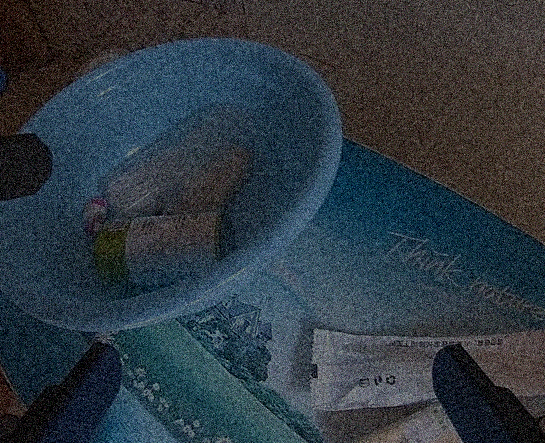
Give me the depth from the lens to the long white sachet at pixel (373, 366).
0.206 m
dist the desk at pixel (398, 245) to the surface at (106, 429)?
0.249 m
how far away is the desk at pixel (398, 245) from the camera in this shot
0.269 m
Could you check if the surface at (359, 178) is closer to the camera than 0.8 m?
yes
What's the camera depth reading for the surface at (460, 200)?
0.288 m
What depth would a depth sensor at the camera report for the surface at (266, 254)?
0.165 m
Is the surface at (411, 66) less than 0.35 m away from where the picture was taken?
no
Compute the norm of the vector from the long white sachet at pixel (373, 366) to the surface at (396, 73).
0.583 m
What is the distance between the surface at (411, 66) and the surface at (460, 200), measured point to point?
0.413 m
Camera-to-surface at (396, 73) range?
0.628 m
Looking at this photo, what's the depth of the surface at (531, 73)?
0.441 m
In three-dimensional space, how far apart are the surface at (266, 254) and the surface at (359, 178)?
0.171 m
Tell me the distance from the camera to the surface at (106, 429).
0.204 m
